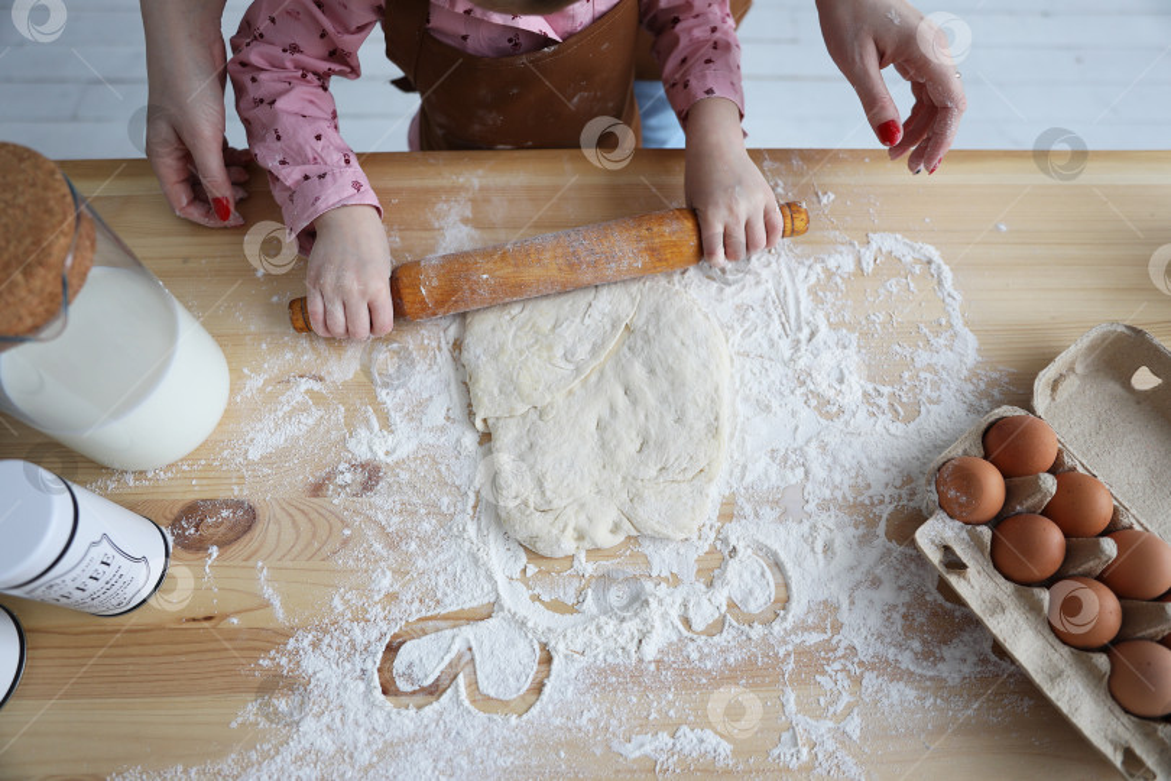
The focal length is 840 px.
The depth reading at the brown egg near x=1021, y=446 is 56 cm.
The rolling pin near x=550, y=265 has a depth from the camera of 62 cm.
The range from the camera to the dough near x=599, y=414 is 61 cm.
